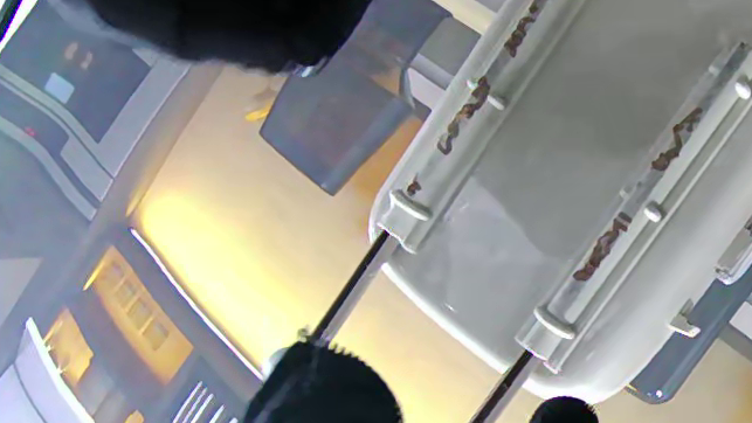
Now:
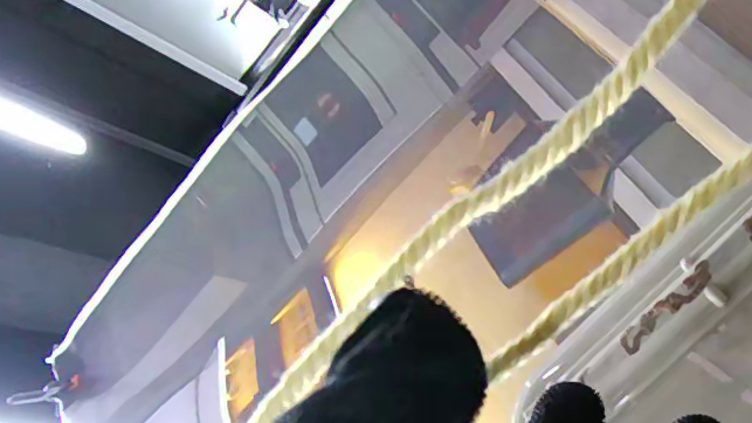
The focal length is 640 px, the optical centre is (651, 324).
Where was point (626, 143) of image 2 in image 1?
[411, 43]
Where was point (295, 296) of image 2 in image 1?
[103, 257]
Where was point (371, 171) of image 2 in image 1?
[151, 115]
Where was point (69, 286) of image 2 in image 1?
out of view
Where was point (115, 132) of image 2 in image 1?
out of view
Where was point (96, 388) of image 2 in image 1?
out of view
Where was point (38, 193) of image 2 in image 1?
out of view
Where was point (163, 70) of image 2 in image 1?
out of view
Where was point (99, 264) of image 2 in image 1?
out of view
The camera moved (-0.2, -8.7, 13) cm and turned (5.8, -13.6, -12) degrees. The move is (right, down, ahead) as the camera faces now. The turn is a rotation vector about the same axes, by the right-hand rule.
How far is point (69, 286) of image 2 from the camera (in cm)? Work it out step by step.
Match in image 1: out of view, so can't triangulate
Estimated depth ≈ 296.7 cm
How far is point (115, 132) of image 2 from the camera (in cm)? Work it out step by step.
Match in image 1: out of view, so can't triangulate
Estimated depth ≈ 332.8 cm
